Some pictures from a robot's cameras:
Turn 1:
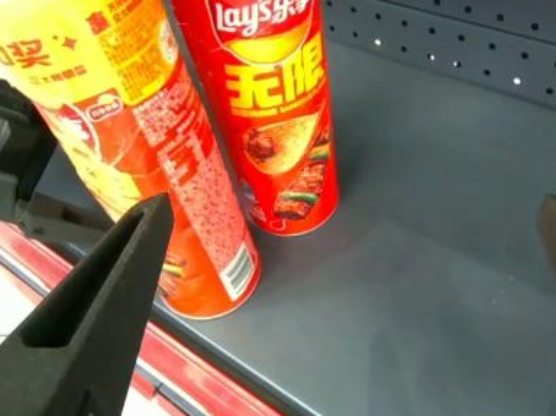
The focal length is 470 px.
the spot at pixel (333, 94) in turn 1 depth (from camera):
39.7cm
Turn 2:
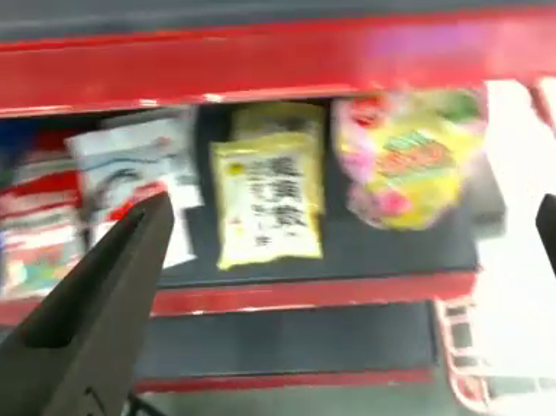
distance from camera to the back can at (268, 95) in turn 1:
21.6cm
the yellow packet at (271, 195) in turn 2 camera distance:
64.7cm
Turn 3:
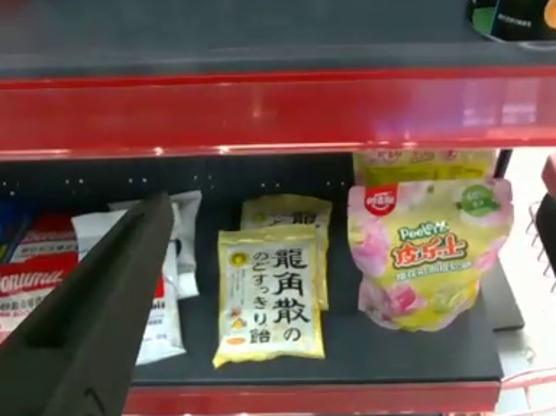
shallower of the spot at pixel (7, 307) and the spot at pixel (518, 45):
the spot at pixel (518, 45)
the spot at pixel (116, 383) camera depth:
9.1cm
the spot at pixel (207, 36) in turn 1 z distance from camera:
19.6cm
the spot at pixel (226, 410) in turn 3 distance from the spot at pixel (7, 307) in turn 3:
30.6cm
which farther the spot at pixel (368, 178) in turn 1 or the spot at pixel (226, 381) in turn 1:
the spot at pixel (368, 178) in turn 1
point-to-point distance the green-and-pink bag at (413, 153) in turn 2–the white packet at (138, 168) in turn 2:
37.4cm
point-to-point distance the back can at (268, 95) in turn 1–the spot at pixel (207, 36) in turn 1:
3.6cm
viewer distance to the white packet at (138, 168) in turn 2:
67.3cm
